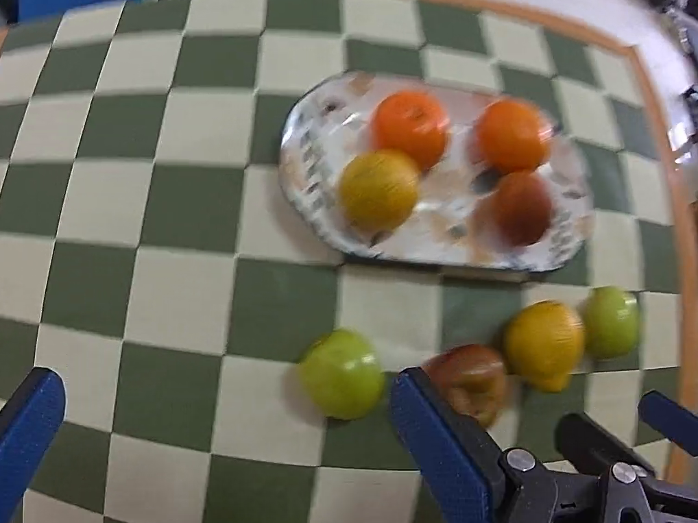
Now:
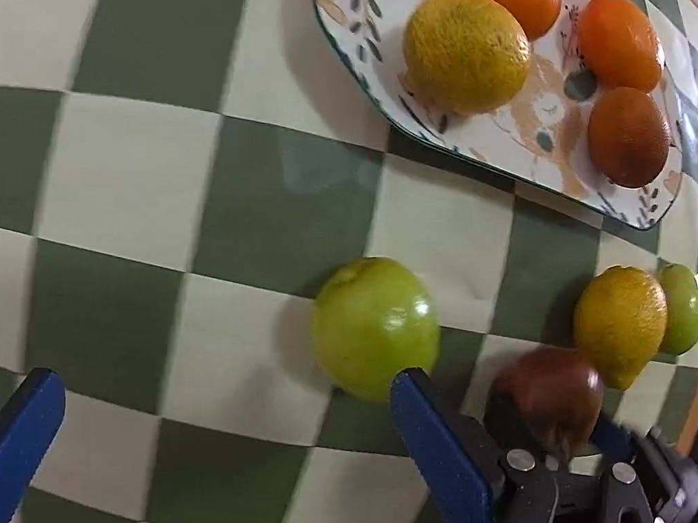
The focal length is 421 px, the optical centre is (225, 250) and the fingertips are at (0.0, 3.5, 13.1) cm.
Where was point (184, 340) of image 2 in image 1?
[223, 399]
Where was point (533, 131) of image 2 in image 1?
[445, 228]
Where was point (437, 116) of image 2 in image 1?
[369, 236]
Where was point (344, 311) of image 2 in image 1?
[319, 362]
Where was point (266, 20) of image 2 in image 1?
[257, 190]
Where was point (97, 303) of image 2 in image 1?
[166, 380]
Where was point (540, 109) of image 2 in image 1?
[451, 210]
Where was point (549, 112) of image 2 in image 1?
[459, 209]
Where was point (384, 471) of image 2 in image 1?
[378, 484]
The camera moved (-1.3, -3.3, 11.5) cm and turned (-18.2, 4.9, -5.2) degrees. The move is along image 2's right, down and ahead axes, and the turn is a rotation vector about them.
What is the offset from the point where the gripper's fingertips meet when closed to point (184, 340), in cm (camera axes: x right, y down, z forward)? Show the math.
Match in image 1: (223, 399)
Lens distortion: too large to triangulate
Depth ≈ 19.6 cm
Right of the camera = (x - centre x) * depth / focal length = (184 - 225) * 19.6 / 421 = -1.9 cm
Down from the camera = (y - centre y) * depth / focal length = (340 - 250) * 19.6 / 421 = 4.2 cm
Offset = (right, down, depth) - fingertips = (-1.9, 4.2, 19.6) - (0.0, 3.5, 13.1) = (-1.9, 0.7, 6.5) cm
Between the fingers? no
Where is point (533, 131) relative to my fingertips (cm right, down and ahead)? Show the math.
Match in image 1: (445, 228)
Lens distortion: too large to triangulate
Depth ≈ 17.4 cm
Right of the camera ≈ 16.4 cm
Down from the camera ≈ -6.3 cm
Offset = (right, down, depth) - fingertips = (16.4, -6.3, 17.4) - (0.0, 3.5, 13.1) = (16.4, -9.8, 4.3) cm
Between the fingers? no
